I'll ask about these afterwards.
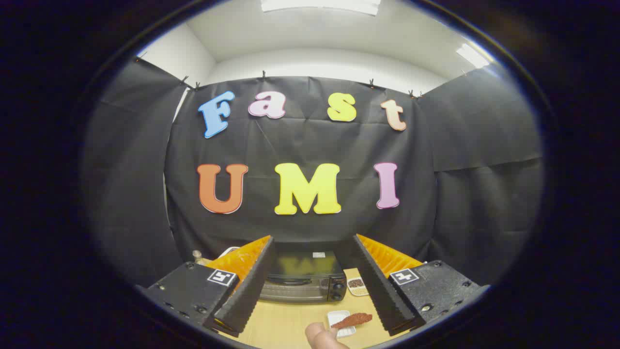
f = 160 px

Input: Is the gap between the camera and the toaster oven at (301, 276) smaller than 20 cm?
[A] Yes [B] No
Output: [B]
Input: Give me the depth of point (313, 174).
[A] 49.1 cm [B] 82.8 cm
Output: [B]
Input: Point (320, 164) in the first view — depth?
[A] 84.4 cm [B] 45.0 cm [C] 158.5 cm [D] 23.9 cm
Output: [A]
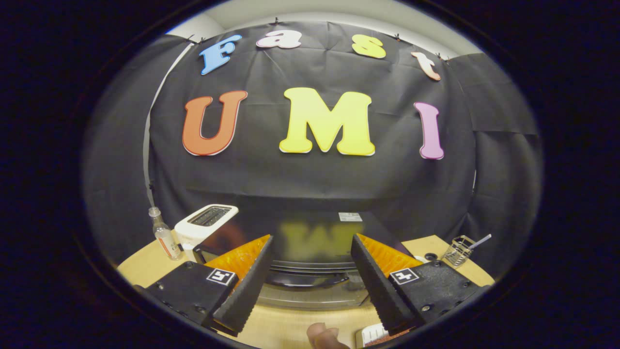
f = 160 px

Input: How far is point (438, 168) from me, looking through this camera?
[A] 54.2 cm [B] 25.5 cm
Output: [A]
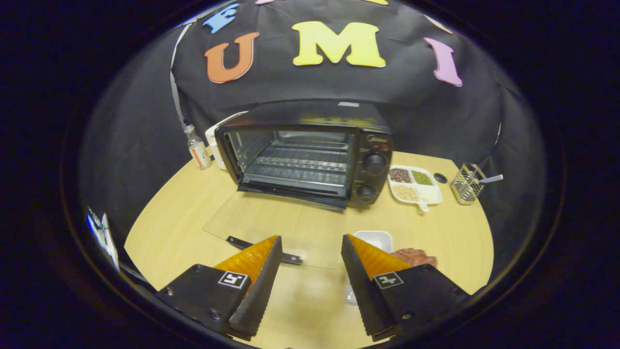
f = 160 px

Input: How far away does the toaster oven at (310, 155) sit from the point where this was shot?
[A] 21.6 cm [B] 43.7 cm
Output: [B]
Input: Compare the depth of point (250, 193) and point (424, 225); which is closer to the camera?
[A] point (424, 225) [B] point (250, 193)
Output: [A]
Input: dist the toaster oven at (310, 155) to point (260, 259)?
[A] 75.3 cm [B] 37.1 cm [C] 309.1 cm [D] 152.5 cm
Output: [B]
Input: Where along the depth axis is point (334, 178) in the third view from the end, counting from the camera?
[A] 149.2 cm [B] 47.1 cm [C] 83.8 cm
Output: [C]
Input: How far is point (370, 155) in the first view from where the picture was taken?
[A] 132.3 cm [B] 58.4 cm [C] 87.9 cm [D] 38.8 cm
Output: [C]
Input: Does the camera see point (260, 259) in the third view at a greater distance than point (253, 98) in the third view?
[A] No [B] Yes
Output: [A]
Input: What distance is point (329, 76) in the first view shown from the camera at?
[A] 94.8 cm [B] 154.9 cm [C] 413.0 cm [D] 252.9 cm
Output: [A]
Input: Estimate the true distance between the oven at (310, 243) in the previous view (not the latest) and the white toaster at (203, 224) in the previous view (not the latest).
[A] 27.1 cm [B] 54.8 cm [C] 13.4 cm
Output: [A]
